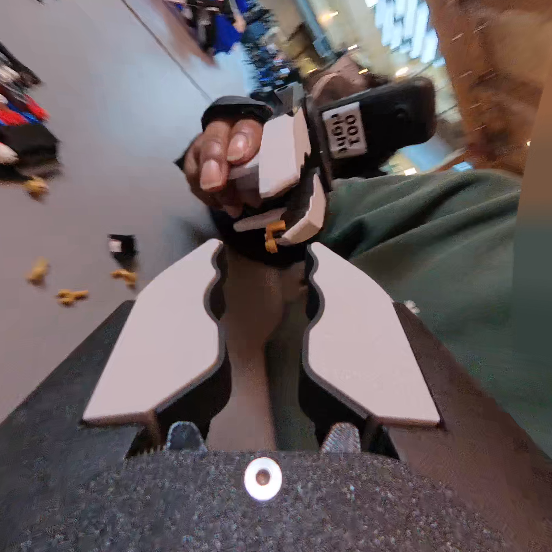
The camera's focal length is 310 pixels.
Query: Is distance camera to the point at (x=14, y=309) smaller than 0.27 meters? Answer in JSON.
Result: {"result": true}
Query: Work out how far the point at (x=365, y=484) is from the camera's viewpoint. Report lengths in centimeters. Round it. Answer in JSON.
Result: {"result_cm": 5}
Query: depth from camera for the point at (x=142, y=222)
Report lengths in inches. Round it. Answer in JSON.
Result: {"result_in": 10}
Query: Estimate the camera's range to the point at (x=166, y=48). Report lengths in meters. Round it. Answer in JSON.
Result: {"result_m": 0.54}
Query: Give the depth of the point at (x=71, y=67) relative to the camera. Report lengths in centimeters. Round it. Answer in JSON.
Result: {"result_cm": 27}
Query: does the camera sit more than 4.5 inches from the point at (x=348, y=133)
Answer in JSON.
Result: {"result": true}
